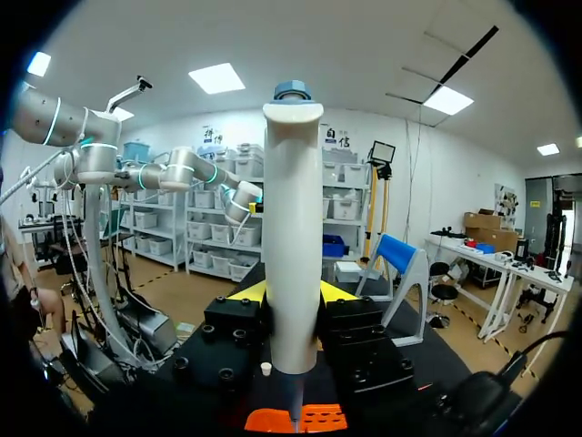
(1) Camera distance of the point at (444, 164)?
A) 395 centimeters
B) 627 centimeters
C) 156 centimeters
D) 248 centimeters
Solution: D) 248 centimeters
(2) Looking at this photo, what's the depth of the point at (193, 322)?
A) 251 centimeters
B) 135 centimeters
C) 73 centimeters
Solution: B) 135 centimeters
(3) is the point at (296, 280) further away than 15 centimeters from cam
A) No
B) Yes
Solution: A) No
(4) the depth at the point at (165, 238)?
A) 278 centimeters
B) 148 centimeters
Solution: A) 278 centimeters
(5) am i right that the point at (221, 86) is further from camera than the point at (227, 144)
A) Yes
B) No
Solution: B) No
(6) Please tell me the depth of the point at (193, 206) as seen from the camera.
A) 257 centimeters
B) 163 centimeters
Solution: A) 257 centimeters
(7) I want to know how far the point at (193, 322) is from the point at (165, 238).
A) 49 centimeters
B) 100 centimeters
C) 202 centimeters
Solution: C) 202 centimeters
